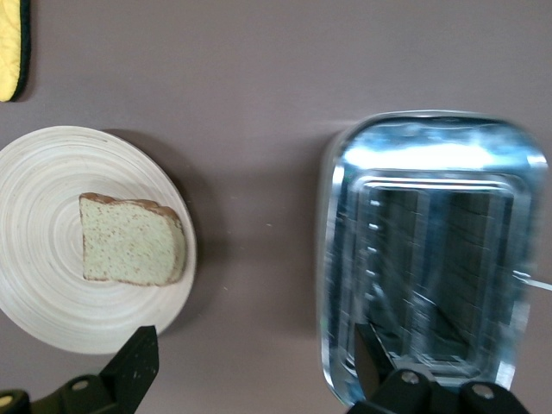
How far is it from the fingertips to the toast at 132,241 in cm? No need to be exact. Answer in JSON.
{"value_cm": 31}

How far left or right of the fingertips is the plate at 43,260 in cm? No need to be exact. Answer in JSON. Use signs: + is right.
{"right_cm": -32}

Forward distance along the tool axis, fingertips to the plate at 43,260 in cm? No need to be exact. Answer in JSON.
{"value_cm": 30}

